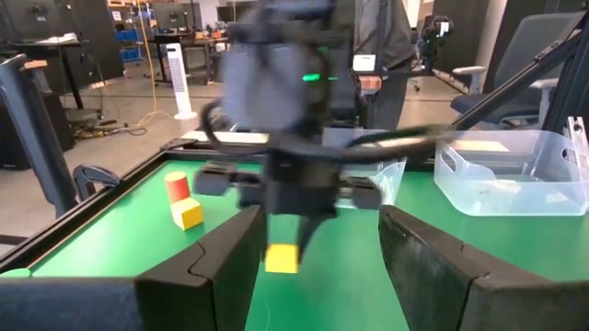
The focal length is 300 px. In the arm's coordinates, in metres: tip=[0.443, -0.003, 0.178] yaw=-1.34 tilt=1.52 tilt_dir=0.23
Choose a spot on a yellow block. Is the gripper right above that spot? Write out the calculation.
Yellow block: at (189, 214)
Going straight down, the gripper lands: below the picture
Error right in the picture ≈ -0.161 m
Error up in the picture ≈ 0.253 m
Picture right, in the arm's axes = (cos(yaw), sin(yaw)) = (cos(-1.34), sin(-1.34)) = (0.229, -0.973)
Picture up, in the arm's axes = (-sin(yaw), cos(yaw)) = (0.973, 0.229)
Move = error right × picture right + error up × picture up = -0.161 × (0.229, -0.973) + 0.253 × (0.973, 0.229) = (0.209, 0.215) m
Target = tip + move = (0.443, -0.003) + (0.209, 0.215) = (0.652, 0.212) m
Distance to move = √(0.209² + 0.215²) = 0.300 m
Lined up (within 0.02 m)? 0.300 ≥ 0.02, so no
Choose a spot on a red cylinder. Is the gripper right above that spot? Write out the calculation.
Red cylinder: at (177, 187)
Going straight down, the gripper lands: below the picture
Error right in the picture ≈ -0.180 m
Error up in the picture ≈ 0.275 m
Picture right, in the arm's axes = (cos(yaw), sin(yaw)) = (cos(-1.34), sin(-1.34)) = (0.229, -0.973)
Picture up, in the arm's axes = (-sin(yaw), cos(yaw)) = (0.973, 0.229)
Move = error right × picture right + error up × picture up = -0.180 × (0.229, -0.973) + 0.275 × (0.973, 0.229) = (0.226, 0.238) m
Target = tip + move = (0.443, -0.003) + (0.226, 0.238) = (0.669, 0.235) m
Distance to move = √(0.226² + 0.238²) = 0.328 m
Lined up (within 0.02 m)? 0.328 ≥ 0.02, so no
